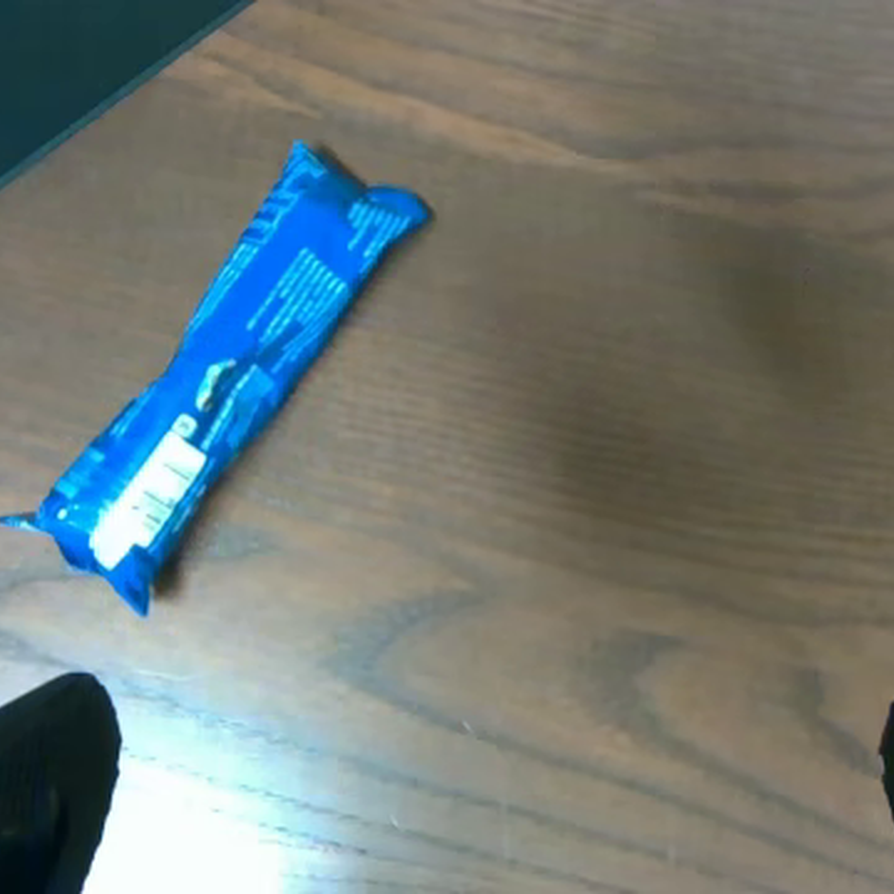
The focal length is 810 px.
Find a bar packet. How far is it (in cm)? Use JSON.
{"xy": [214, 373], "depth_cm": 27.4}
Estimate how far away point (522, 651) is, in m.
0.30
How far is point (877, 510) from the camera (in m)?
0.33
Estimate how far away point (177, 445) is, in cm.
27.1
